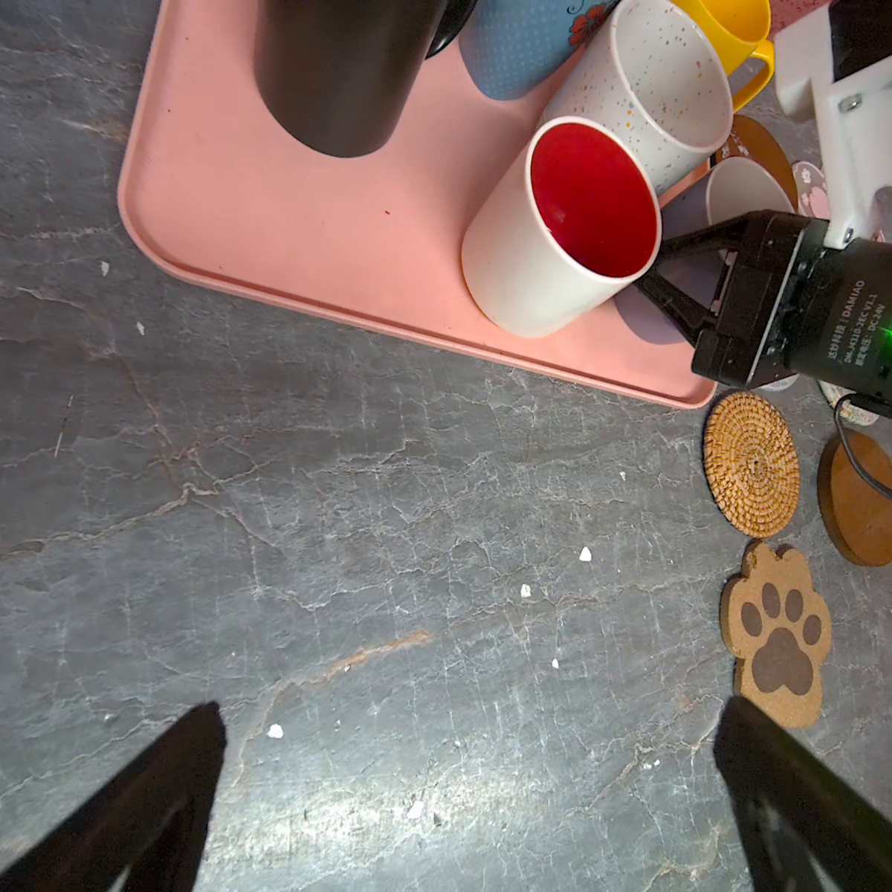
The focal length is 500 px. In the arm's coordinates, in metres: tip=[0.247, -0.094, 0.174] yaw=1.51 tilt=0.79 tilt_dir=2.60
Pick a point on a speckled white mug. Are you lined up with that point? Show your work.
Speckled white mug: at (681, 119)
Where the gripper would land if it went straight down: (317, 627)
Offset right in the image ≈ 0.194 m
Offset up in the image ≈ 0.283 m
Image right, in the arm's axes = (cos(yaw), sin(yaw)) = (cos(1.51), sin(1.51)) = (0.061, 0.998)
Image up, in the arm's axes = (-sin(yaw), cos(yaw)) = (-0.998, 0.061)
Move = offset right · image right + offset up · image up = 0.194 · (0.061, 0.998) + 0.283 · (-0.998, 0.061) = (-0.271, 0.211) m
Goal = tip + move = (0.247, -0.094) + (-0.271, 0.211) = (-0.024, 0.117) m
Length of the move = √((-0.271)² + 0.211²) = 0.343 m
Lined up (within 0.02 m)? 0.343 ≥ 0.02, so no
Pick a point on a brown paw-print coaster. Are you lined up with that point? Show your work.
Brown paw-print coaster: at (775, 621)
Where the gripper would land if it went straight down: (317, 627)
Offset right in the image ≈ 0.330 m
Offset up in the image ≈ -0.013 m
Image right, in the arm's axes = (cos(yaw), sin(yaw)) = (cos(1.51), sin(1.51)) = (0.061, 0.998)
Image up, in the arm's axes = (-sin(yaw), cos(yaw)) = (-0.998, 0.061)
Move = offset right · image right + offset up · image up = 0.330 · (0.061, 0.998) + (-0.013) · (-0.998, 0.061) = (0.033, 0.329) m
Goal = tip + move = (0.247, -0.094) + (0.033, 0.329) = (0.280, 0.235) m
Length of the move = √(0.033² + 0.329²) = 0.331 m
Lined up (within 0.02 m)? 0.331 ≥ 0.02, so no
